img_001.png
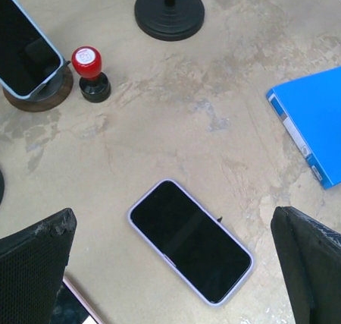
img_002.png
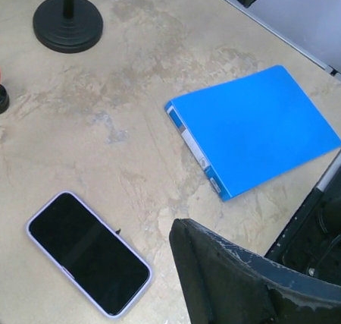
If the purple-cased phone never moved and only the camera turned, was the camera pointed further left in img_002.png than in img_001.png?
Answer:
no
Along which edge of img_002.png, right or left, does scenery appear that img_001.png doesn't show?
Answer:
right
